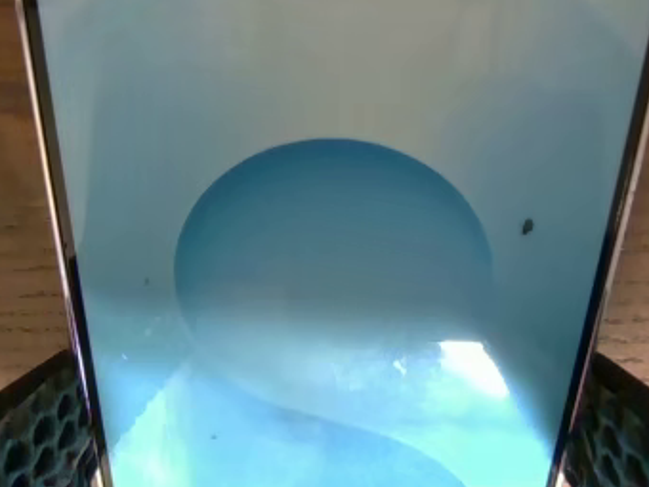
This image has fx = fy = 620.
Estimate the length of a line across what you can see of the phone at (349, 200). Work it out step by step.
Physical size ≈ 7.1 cm
Endpoints: (50, 200), (630, 200)
Size in pixels = 630 − 50 = 580 px
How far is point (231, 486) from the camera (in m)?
0.092
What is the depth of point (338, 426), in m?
0.087
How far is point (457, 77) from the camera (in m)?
0.069
